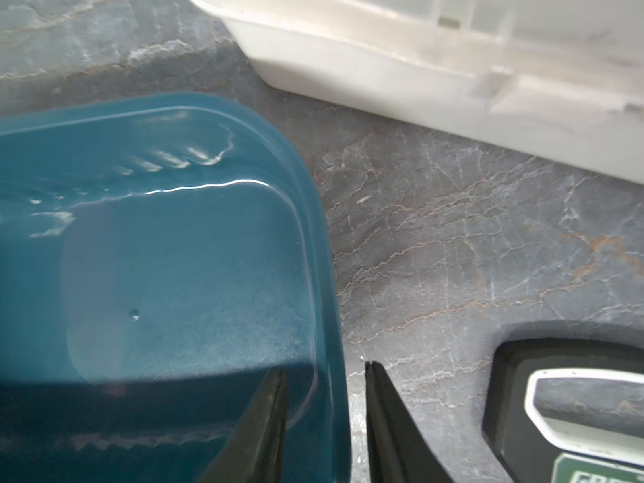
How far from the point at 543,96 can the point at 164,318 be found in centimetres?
19.6

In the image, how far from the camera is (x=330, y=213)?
6.07 inches

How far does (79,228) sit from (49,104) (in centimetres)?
7.5

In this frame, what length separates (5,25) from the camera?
166 millimetres

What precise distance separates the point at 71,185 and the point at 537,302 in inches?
10.36

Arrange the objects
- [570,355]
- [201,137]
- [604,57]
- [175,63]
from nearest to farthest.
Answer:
[604,57]
[201,137]
[570,355]
[175,63]

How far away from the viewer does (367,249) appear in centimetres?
15.3

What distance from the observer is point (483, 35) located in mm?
72

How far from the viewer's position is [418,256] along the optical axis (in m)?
0.152

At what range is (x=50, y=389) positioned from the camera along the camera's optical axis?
167 mm

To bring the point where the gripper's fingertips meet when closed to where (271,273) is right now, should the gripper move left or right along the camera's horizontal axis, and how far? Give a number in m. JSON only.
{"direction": "left", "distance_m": 0.030}

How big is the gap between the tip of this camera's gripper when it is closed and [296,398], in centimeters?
6.9

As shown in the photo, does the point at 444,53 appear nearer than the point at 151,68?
Yes

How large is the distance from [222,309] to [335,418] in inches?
3.67

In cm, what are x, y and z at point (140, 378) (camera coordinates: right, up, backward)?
(-10.7, -7.5, -16.3)

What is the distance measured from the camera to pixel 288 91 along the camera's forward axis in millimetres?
149

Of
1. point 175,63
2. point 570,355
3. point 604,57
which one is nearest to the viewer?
point 604,57

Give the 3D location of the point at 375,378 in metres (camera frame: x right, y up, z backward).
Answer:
(0.017, -0.040, -0.086)

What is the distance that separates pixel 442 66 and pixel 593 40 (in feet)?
0.115

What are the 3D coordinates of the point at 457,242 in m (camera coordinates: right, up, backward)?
(0.076, 0.000, -0.150)

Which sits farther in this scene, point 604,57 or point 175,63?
point 175,63

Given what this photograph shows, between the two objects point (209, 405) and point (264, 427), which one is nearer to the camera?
point (264, 427)

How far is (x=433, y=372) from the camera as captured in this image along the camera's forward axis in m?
0.153

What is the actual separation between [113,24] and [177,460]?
0.242m

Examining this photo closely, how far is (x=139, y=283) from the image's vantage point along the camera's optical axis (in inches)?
6.33

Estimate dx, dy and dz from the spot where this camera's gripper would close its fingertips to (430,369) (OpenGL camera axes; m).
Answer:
(0.060, -0.019, -0.057)

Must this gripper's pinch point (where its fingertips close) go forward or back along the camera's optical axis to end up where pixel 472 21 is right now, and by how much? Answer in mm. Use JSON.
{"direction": "back", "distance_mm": 27}
